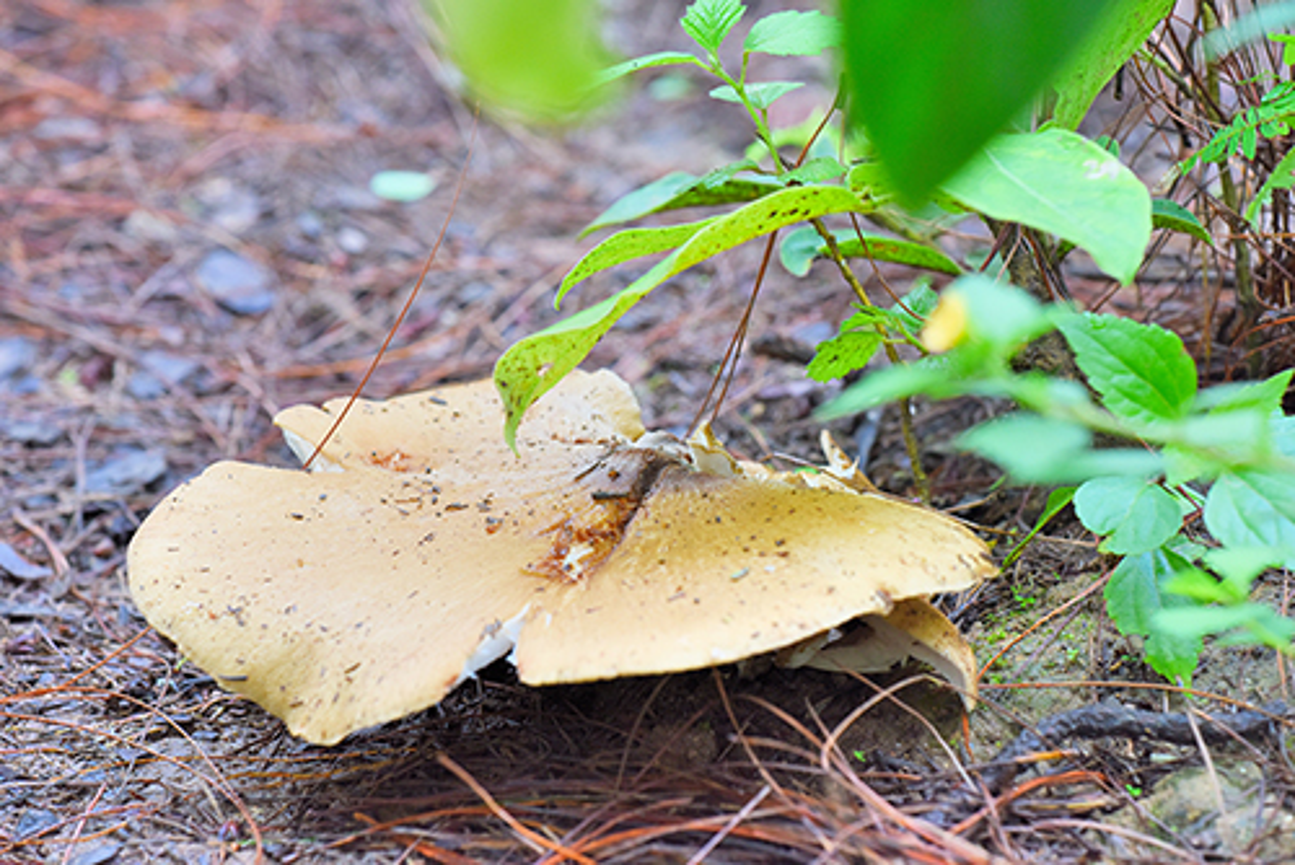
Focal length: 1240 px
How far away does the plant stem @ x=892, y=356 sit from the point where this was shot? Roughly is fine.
27cm.

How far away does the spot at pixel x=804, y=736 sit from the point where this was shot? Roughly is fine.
23cm.

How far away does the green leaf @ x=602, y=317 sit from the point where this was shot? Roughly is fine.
22cm.

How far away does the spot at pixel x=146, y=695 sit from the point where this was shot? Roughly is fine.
28cm.

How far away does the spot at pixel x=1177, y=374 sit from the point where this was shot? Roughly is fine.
21cm.

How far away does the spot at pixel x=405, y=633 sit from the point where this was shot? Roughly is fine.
23cm.

